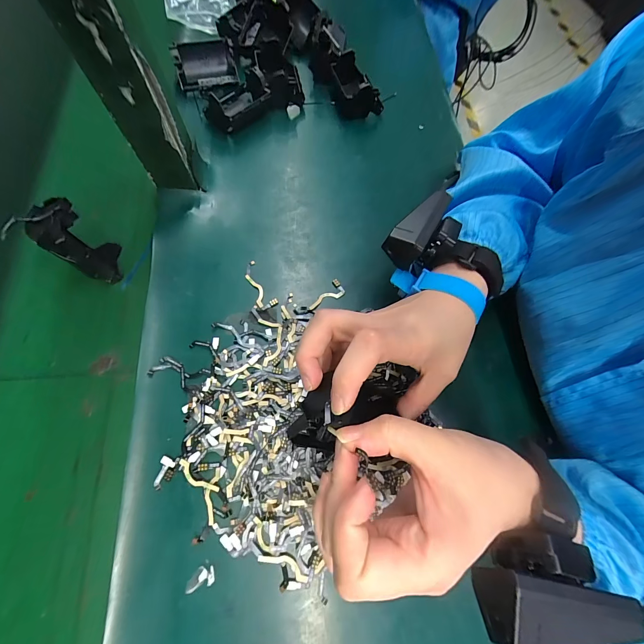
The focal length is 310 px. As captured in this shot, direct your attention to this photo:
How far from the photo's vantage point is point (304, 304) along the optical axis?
0.30 m

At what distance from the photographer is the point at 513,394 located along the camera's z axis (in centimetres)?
28.3

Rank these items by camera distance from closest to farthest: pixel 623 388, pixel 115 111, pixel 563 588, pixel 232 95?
1. pixel 563 588
2. pixel 623 388
3. pixel 115 111
4. pixel 232 95

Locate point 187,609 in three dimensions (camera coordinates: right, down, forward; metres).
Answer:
(-0.092, 0.197, 0.210)

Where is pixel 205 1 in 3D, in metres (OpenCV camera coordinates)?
(-0.172, -0.471, 0.451)

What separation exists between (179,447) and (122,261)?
194 mm

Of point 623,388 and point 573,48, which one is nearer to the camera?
point 623,388

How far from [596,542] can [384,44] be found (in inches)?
33.21

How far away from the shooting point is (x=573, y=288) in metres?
0.23

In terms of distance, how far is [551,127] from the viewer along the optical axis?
0.862 feet

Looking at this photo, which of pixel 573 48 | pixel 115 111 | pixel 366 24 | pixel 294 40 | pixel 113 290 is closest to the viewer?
pixel 115 111

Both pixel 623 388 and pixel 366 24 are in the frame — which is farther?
pixel 366 24

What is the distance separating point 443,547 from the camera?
134 millimetres

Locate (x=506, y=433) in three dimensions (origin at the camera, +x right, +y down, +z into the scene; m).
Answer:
(0.166, 0.101, 0.276)

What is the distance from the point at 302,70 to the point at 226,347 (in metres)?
0.38

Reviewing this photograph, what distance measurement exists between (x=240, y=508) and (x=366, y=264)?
242 millimetres

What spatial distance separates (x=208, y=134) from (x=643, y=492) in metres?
0.51

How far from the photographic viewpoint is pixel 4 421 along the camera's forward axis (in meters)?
0.25

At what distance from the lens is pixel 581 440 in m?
0.22

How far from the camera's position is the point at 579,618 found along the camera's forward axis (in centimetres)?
14.2

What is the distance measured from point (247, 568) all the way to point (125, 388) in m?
0.17

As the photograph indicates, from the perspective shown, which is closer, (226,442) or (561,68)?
(226,442)

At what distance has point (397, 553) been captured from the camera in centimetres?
13.2
